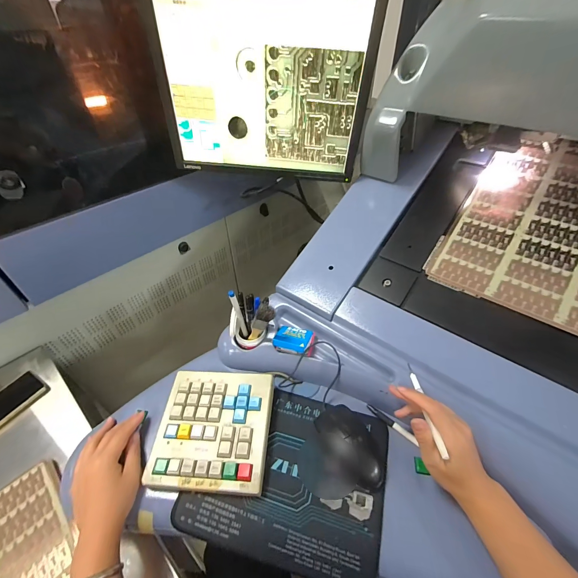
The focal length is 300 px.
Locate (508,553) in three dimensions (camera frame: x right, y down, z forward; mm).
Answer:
(232, 280, 312)

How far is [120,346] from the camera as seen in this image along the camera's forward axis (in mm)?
890

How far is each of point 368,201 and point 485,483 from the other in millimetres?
475

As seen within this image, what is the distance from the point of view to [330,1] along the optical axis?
442 millimetres

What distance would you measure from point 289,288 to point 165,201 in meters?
0.43

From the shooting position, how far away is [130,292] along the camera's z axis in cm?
101.7

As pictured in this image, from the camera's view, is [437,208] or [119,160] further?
[119,160]

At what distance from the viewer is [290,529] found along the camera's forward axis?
1.188 feet

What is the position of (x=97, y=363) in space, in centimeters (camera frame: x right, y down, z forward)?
(-55.3, 21.5, 85.4)

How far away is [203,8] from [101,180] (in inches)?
30.17

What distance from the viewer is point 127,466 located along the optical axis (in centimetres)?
39.7

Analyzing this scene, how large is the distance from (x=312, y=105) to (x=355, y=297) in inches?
14.06

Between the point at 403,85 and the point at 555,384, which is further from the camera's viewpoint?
the point at 403,85

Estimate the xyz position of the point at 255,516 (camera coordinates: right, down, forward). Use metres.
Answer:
(-0.042, 0.288, 0.373)

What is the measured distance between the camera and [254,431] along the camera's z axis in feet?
1.37

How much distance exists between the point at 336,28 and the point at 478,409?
600 millimetres

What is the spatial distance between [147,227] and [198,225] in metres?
0.15

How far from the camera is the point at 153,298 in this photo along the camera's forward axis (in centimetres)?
90.5

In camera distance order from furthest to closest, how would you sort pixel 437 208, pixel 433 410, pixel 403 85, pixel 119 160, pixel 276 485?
pixel 119 160
pixel 437 208
pixel 403 85
pixel 276 485
pixel 433 410

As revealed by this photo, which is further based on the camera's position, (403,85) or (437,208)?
(437,208)

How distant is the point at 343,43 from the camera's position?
473 millimetres

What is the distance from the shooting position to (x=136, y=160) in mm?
1098

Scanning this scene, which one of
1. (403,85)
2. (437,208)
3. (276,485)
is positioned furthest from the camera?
(437,208)
